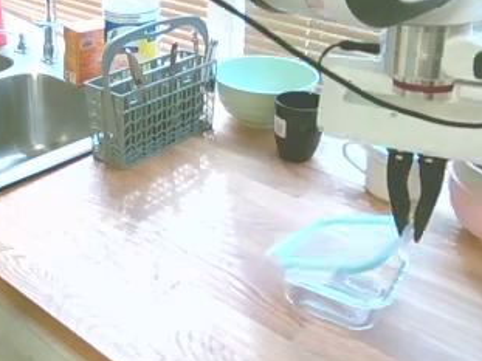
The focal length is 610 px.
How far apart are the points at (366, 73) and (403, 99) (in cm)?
4.1
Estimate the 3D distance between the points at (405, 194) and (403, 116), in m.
0.081
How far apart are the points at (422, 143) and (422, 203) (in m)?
0.065
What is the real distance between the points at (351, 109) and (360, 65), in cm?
4.3
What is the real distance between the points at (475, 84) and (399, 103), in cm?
7.1
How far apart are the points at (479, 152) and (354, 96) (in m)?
0.120
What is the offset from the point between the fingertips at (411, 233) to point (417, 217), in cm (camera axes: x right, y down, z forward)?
-0.3, -1.7, -2.3
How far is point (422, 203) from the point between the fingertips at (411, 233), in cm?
4.4
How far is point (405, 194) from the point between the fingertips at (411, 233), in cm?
4.9
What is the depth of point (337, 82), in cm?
58.2
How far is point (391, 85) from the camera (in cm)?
55.1
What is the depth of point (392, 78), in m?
0.548
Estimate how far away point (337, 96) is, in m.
0.587
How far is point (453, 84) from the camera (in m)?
0.521
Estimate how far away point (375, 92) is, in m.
0.565
